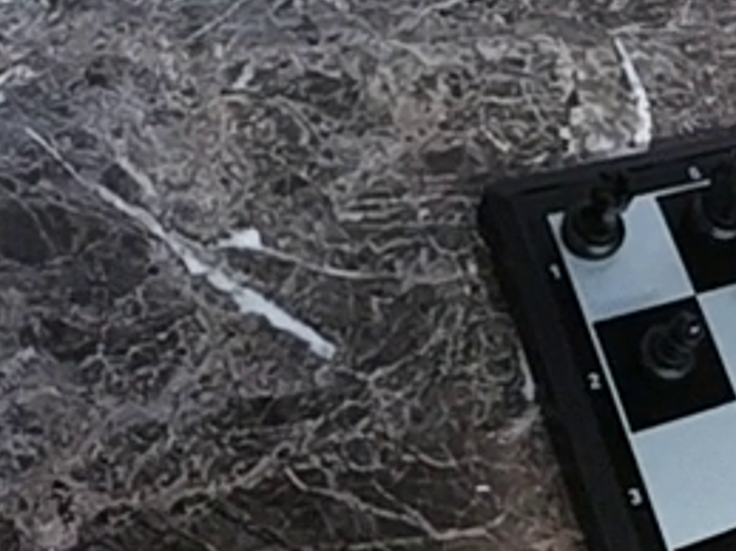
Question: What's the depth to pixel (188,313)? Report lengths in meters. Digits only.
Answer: 0.265

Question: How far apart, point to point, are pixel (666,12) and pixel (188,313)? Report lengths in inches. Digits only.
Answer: 7.5

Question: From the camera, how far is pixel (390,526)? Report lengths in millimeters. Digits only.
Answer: 243

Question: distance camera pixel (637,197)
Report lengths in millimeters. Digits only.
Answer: 268

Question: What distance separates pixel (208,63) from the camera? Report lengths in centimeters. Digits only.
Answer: 29.9

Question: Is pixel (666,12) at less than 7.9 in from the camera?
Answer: No.

